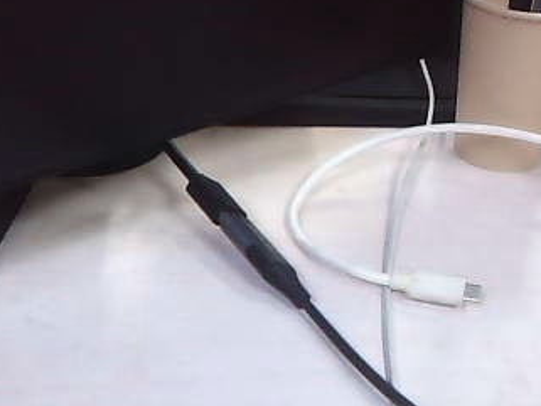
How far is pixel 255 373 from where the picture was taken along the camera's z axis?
0.293 metres

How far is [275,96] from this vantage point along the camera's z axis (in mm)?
387

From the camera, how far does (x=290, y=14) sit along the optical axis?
0.363 m

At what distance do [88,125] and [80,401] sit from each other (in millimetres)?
116

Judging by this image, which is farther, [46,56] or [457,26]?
[457,26]

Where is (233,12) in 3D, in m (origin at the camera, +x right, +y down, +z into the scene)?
(-0.016, -0.083, 0.343)

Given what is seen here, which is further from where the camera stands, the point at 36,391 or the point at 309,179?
the point at 309,179

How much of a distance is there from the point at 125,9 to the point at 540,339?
21.5cm

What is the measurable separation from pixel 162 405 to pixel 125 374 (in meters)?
0.022

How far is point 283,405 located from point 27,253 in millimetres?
150

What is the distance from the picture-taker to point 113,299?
33.1cm

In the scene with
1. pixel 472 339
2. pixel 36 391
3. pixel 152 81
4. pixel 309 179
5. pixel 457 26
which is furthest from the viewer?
pixel 457 26

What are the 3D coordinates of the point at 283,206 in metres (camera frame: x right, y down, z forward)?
(0.007, 0.002, 0.394)

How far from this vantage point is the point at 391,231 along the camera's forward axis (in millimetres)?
376

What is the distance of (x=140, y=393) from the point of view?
284 mm

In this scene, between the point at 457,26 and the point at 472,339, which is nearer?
the point at 472,339

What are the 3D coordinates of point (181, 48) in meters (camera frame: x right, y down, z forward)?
(-0.038, -0.067, 0.336)

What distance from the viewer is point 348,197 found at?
1.320ft

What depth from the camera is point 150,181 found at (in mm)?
414

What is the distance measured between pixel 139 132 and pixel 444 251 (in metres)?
0.153

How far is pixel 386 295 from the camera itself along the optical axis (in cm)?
33.2

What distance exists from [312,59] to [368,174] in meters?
0.074

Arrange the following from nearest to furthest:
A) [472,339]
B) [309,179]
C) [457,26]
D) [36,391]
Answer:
[36,391] < [472,339] < [309,179] < [457,26]
